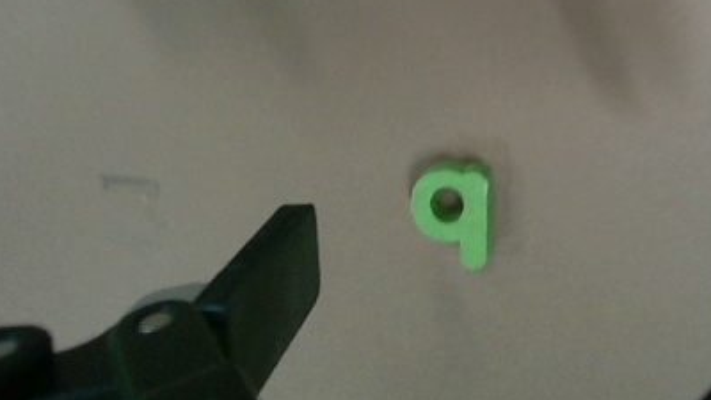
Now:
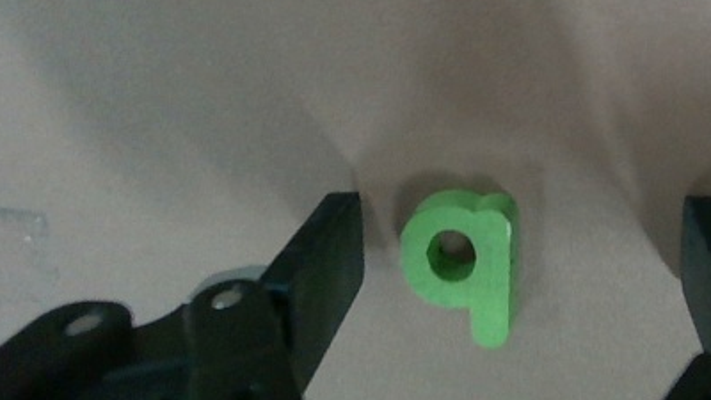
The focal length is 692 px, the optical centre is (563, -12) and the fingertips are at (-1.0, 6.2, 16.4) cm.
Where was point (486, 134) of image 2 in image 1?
[470, 121]
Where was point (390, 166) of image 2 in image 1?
[403, 144]
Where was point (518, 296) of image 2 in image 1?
[494, 232]
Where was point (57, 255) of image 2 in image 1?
[165, 211]
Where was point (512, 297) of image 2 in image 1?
[489, 233]
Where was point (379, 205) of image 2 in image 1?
[396, 172]
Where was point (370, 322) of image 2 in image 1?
[390, 255]
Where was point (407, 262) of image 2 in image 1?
[417, 210]
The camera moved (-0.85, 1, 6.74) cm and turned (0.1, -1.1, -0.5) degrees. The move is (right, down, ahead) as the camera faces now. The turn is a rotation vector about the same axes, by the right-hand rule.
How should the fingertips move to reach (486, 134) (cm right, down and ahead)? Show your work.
Match in image 1: (470, 121)
Lens distortion: small
Corrected for the turn = (470, 121) rotated by (-0.1, 1.1, 0.5) degrees = (482, 121)
Disparity in y = 121 - 134 = -13 px
Pixels from centre = 121 - (-12) = 133 px
Depth = (focal length * move down - pixels from centre * move ahead) / disparity = (692 * 1 - 133 * 6.74) / (-13) = (692 - 896.42) / (-13) = -204.42 / (-13) = 15.7 cm
Right of the camera = (x - centre x) * depth / focal length = (486 - 563) * 15.7 / 692 = -1.7 cm
Down from the camera = (y - centre y) * depth / focal length = (134 - (-12)) * 15.7 / 692 = 3.3 cm
Offset = (right, down, depth) - fingertips = (-1.7, 3.3, 15.7) - (-1.0, 6.2, 16.4) = (-0.7, -2.9, -0.7) cm
Is that point where the fingertips would close? no
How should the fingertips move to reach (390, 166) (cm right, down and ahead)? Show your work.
Match in image 1: (403, 144)
Lens distortion: small
Corrected for the turn = (403, 144) rotated by (-0.1, 1.1, 0.5) degrees = (416, 143)
Disparity in x = 416 - 390 = 26 px
Pixels from centre = 416 - 563 = -147 px
Depth = (focal length * move right - pixels from centre * move ahead) / disparity = (692 * (-0.85) - (-147) * 6.74) / 26 = (-588.2 - (-990.78)) / 26 = 402.58 / 26 = 15.5 cm
Right of the camera = (x - centre x) * depth / focal length = (390 - 563) * 15.5 / 692 = -3.9 cm
Down from the camera = (y - centre y) * depth / focal length = (166 - (-12)) * 15.5 / 692 = 4.0 cm
Offset = (right, down, depth) - fingertips = (-3.9, 4.0, 15.5) - (-1.0, 6.2, 16.4) = (-2.9, -2.2, -0.9) cm
Is that point where the fingertips would close? no
